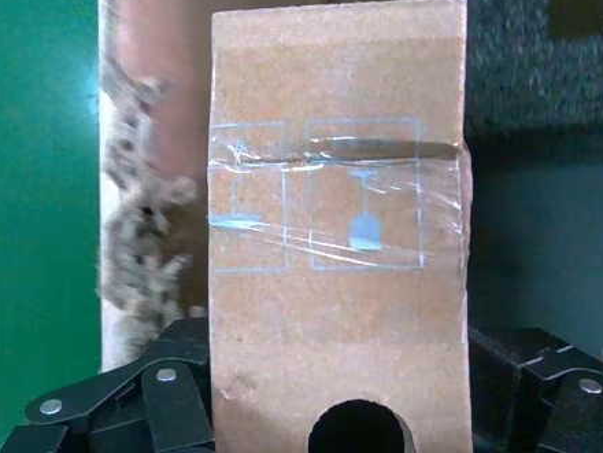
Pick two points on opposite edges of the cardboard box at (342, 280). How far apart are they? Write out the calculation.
Real size ≈ 5.3 cm
Edges: (210, 283), (465, 279)
Size in the image = sqrt((465 - 210)^2 + (283 - 279)^2) = 255 px
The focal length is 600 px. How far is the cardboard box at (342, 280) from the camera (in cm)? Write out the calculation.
Depth = focal length * real size / size in the image = 600 * 5.3 / 255 = 12.5 cm
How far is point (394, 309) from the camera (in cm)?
12.4
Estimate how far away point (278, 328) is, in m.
0.125
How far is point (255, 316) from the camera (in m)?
0.126
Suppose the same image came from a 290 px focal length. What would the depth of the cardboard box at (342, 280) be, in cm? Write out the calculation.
Depth = focal length * real size / size in the image = 290 * 5.3 / 255 = 6.0 cm
